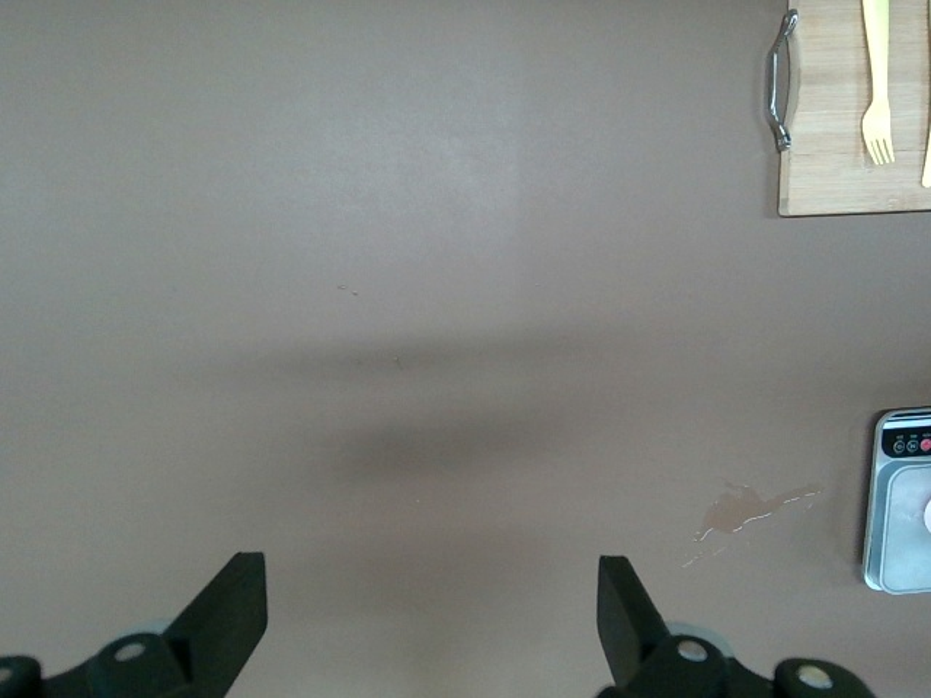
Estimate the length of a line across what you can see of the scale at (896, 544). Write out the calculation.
Actual size ≈ 19.9 cm
Opposite edges: (897, 410), (897, 594)
Size in pixels = 594 − 410 = 184 px
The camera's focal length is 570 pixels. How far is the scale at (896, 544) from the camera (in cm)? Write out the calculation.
Distance = focal length × actual size / size in pixels = 570 × 19.9 / 184 = 61.6 cm
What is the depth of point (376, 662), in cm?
60.4
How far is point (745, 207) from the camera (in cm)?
53.5
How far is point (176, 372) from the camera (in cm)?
52.6
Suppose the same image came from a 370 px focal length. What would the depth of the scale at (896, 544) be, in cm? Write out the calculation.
Distance = focal length × actual size / size in pixels = 370 × 19.9 / 184 = 40.0 cm
